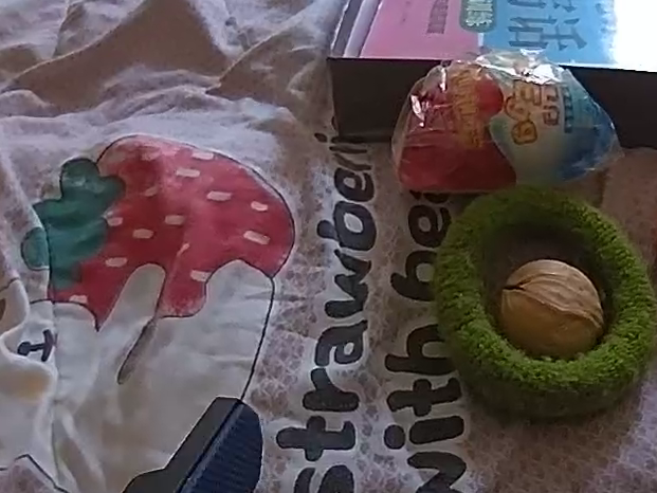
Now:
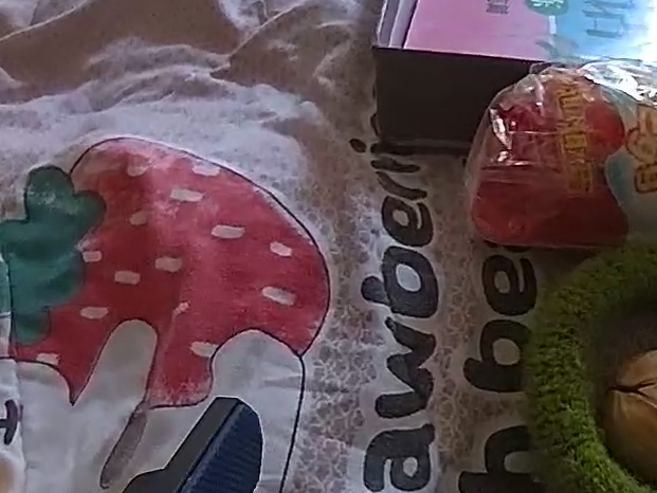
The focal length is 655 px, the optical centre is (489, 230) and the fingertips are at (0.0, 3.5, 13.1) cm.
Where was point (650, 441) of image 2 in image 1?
[528, 324]
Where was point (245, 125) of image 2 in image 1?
[233, 126]
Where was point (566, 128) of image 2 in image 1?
[460, 100]
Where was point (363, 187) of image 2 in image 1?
[320, 161]
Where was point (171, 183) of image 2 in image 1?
[177, 165]
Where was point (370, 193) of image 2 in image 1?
[326, 164]
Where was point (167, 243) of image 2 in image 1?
[173, 206]
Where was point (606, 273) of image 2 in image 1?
[494, 204]
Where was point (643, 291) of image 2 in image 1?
[524, 217]
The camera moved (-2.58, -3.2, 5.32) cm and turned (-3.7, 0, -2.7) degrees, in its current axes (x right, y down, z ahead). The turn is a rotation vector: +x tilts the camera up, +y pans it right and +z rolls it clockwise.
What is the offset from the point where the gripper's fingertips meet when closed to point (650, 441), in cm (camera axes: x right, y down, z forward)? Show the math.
Match in image 1: (528, 324)
Lens distortion: too large to triangulate
Estimated depth ≈ 14.0 cm
Right of the camera ≈ 3.6 cm
Down from the camera ≈ 4.8 cm
Offset = (right, down, depth) - fingertips = (3.6, 4.8, 14.0) - (0.0, 3.5, 13.1) = (3.6, 1.3, 0.9) cm
Is that point where the fingertips would close? maybe
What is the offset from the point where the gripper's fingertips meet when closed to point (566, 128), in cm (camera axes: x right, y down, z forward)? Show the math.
Match in image 1: (460, 100)
Lens distortion: small
With the camera's turn undone = (460, 100) rotated by (3.7, 0, 2.7) degrees = (467, 54)
Parallax in x = 467 - 566 = -99 px
Pixels from centre = 467 - 489 = -22 px
Depth = (focal length · move right - pixels from centre · move ahead) / parallax = (655 · (-2.58) - (-22) · 5.32) / (-99) = (-1689.9 - (-117.04)) / (-99) = -1572.86 / (-99) = 15.9 cm
Right of the camera = (x - centre x) · depth / focal length = (566 - 489) · 15.9 / 655 = 1.9 cm
Down from the camera = (y - centre y) · depth / focal length = (128 - 230) · 15.9 / 655 = -2.5 cm
Offset = (right, down, depth) - fingertips = (1.9, -2.5, 15.9) - (0.0, 3.5, 13.1) = (1.9, -6.0, 2.8) cm
Is that point where the fingertips would close? no
